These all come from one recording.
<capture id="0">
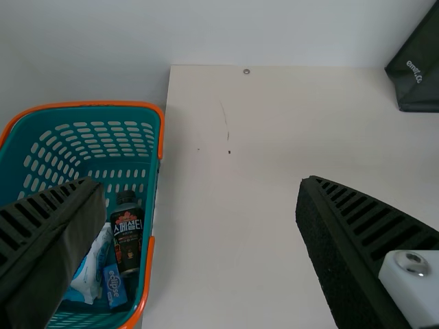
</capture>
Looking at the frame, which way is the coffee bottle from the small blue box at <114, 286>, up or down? up
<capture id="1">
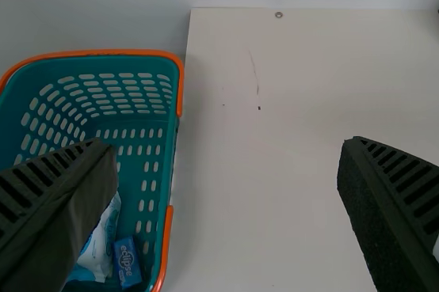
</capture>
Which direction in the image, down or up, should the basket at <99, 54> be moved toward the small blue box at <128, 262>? down
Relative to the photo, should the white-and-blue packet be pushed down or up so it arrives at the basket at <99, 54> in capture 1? up
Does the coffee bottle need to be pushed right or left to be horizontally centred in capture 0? right
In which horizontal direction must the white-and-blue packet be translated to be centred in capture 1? right
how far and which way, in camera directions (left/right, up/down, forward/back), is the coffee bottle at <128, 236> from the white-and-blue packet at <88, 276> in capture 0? right by 2.7 inches, then up by 2.8 inches, then forward by 0.6 inches
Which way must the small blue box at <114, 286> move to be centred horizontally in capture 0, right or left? right
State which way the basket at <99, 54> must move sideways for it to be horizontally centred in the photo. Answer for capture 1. right
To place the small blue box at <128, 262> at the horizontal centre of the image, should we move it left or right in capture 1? right
